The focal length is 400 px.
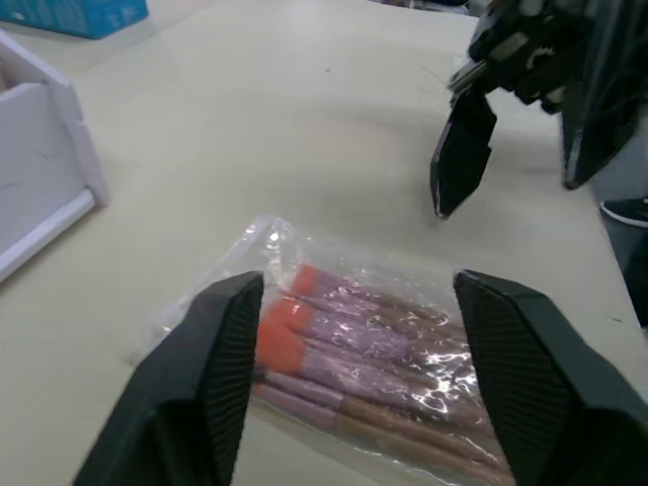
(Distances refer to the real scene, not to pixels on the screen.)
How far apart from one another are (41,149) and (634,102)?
221 mm

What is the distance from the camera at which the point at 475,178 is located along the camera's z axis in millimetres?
215

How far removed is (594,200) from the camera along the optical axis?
0.235 meters

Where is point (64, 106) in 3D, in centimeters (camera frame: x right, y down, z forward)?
(-11.1, -5.7, 17.1)

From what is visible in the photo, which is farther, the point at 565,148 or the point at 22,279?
the point at 22,279

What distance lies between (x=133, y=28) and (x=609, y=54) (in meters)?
0.433

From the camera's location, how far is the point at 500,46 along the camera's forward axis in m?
0.183

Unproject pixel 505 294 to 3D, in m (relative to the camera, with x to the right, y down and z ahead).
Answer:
(0.036, 0.011, 0.076)

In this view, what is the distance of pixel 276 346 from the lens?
0.151 m

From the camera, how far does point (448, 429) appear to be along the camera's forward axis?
5.15 inches

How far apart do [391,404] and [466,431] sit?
2.6 centimetres

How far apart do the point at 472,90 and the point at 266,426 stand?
18.6 cm

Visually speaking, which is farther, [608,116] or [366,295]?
[366,295]

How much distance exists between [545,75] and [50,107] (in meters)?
0.226

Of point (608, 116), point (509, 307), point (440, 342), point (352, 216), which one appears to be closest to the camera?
point (509, 307)

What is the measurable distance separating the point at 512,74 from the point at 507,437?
180 millimetres

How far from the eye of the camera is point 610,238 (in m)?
0.214

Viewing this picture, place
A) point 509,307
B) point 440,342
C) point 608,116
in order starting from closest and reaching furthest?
point 509,307, point 608,116, point 440,342

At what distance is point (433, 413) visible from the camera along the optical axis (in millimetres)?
134

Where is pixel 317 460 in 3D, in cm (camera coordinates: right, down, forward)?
(-0.1, 7.0, 12.4)

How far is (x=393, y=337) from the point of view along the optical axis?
0.156 metres

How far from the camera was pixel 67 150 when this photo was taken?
0.588 feet

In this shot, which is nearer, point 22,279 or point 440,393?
point 440,393
